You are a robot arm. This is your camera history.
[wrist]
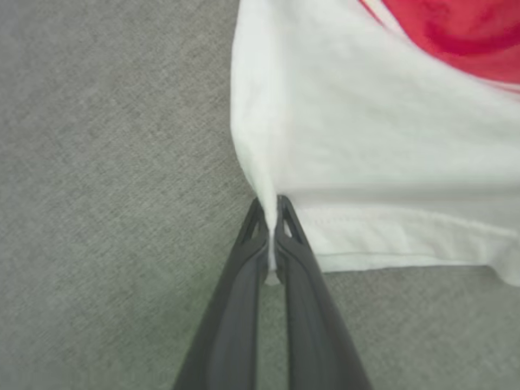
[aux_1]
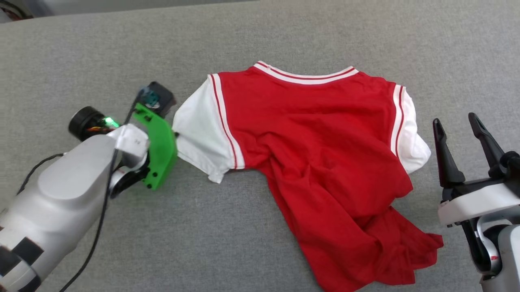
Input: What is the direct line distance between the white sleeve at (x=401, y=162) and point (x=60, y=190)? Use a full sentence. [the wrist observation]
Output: The vector from the white sleeve at (x=401, y=162) to point (x=60, y=190) has a length of 14.1 centimeters.
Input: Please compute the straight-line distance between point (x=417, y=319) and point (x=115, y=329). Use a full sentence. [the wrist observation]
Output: Point (x=115, y=329) lies at a distance from point (x=417, y=319) of about 12.1 centimeters.
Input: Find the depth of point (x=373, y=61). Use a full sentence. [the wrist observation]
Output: The picture puts point (x=373, y=61) at a depth of 9.7 centimeters.
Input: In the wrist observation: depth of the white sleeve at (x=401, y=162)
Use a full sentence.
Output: Seen from the camera, the white sleeve at (x=401, y=162) lies at a depth of 9.8 centimeters.
